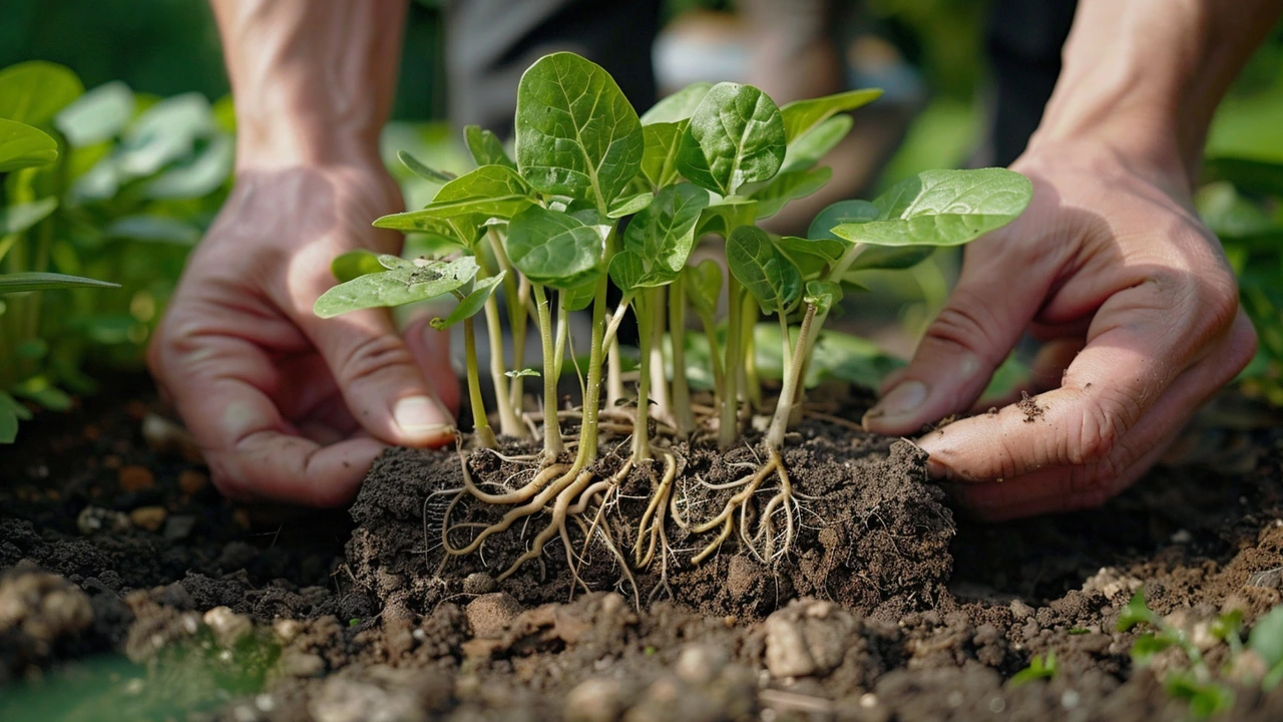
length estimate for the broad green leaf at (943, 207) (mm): 56
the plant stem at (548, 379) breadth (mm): 4
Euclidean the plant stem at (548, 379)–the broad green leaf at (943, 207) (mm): 127
